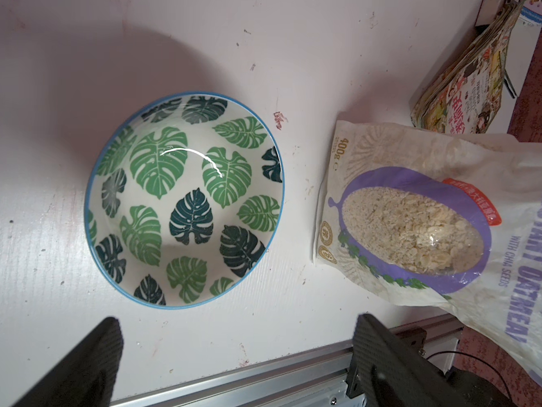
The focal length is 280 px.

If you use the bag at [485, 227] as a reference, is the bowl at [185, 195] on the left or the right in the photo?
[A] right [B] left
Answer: B
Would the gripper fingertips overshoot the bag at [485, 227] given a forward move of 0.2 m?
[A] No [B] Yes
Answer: B
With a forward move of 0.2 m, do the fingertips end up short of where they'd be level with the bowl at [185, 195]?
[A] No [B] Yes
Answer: A
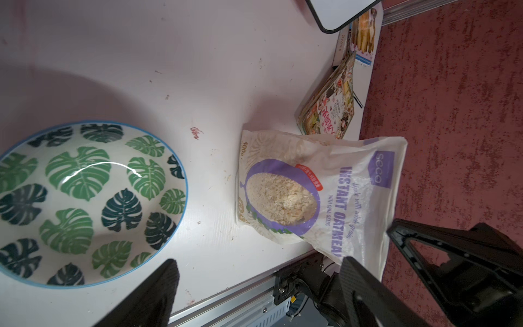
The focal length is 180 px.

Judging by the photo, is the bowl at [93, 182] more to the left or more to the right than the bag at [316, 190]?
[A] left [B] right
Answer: A
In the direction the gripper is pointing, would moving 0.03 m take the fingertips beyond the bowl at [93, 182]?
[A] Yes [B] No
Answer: B
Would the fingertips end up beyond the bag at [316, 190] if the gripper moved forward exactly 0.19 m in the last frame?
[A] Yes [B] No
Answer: A
